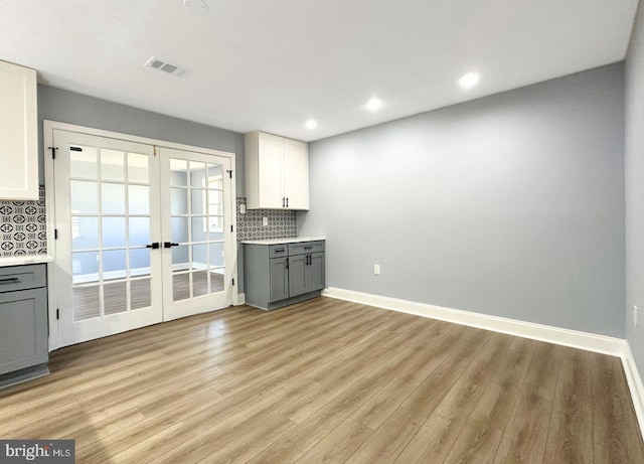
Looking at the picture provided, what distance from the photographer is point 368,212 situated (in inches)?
173

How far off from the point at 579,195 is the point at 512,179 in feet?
1.88

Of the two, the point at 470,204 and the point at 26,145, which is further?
the point at 470,204

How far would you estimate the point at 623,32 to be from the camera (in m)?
2.20

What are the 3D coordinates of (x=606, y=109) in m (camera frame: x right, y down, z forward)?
(2.51, -1.09, 2.68)

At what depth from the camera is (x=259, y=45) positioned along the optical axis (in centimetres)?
229

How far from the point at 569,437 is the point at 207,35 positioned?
3379mm

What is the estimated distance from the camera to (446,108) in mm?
3607

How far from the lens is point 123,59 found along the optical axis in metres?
2.45

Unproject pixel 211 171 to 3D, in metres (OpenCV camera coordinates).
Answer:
(-1.53, -0.84, 4.20)

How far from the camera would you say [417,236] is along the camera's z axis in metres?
3.91

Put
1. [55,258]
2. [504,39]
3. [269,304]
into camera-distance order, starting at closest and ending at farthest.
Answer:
[504,39] < [55,258] < [269,304]

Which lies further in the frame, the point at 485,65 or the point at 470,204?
the point at 470,204

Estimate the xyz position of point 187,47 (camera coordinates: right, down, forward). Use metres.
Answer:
(-1.02, -1.40, 2.30)

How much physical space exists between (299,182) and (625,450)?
4420mm

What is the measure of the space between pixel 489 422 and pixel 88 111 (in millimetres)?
4393

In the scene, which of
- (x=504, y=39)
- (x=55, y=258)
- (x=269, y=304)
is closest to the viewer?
(x=504, y=39)

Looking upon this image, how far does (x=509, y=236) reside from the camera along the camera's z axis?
320cm

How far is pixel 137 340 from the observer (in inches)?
124

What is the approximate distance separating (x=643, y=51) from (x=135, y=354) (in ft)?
14.3

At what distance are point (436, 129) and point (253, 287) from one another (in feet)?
10.7

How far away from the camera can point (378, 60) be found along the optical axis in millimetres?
2535

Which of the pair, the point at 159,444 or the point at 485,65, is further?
the point at 485,65
